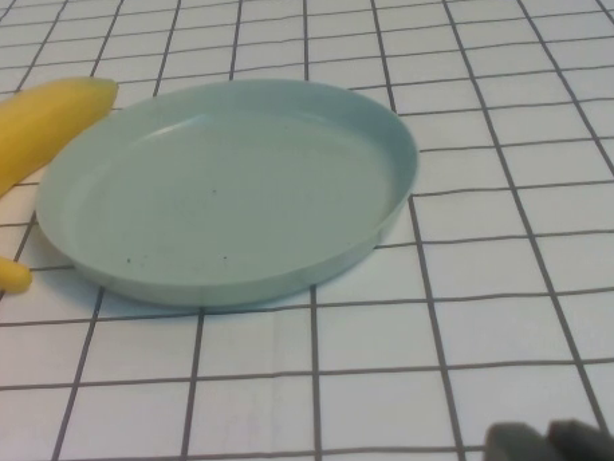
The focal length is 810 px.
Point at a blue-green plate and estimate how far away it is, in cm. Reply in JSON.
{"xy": [240, 190], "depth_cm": 40.9}
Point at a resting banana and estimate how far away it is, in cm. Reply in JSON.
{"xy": [7, 142], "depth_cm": 42.7}
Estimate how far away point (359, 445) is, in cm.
28.5
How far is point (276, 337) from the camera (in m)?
0.332
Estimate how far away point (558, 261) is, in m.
0.344
